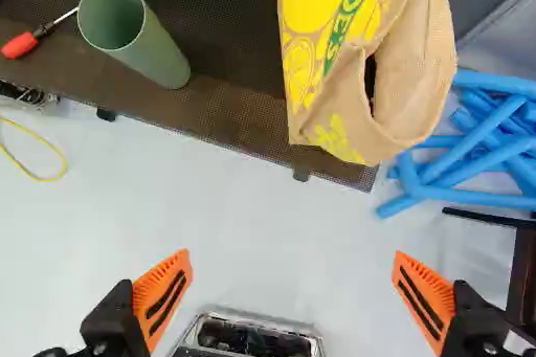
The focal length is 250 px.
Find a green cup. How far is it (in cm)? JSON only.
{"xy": [118, 23], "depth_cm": 35.4}
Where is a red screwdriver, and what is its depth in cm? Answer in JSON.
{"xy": [21, 44], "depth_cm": 43.6}
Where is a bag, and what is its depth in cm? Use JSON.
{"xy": [356, 0], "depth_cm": 28.0}
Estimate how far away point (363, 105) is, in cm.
18.8
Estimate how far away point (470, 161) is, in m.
1.003
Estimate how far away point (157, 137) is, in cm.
109.7
